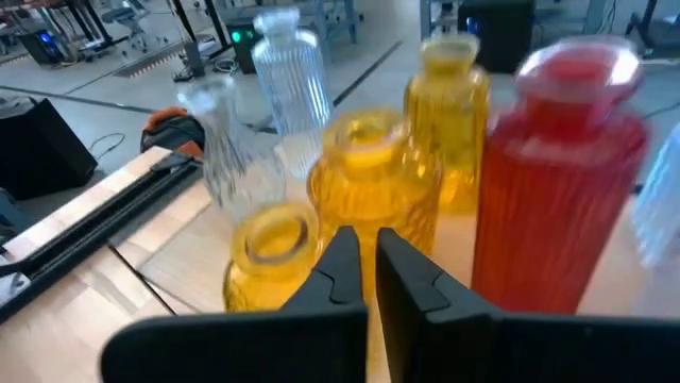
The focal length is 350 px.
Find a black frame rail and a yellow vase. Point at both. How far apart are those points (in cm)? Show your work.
Black frame rail: at (81, 239), depth ~ 53.0 cm
Yellow vase: at (447, 89), depth ~ 20.2 cm
Gap across the image ~ 48.5 cm
Depth gap = 53.0 - 20.2 = 32.8 cm
Distance = sqrt(gap across the image**2 + depth gap**2) = sqrt(48.5**2 + 32.8**2) = 58.5 cm
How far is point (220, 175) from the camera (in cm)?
24.6
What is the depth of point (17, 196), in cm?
221.4
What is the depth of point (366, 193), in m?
0.166
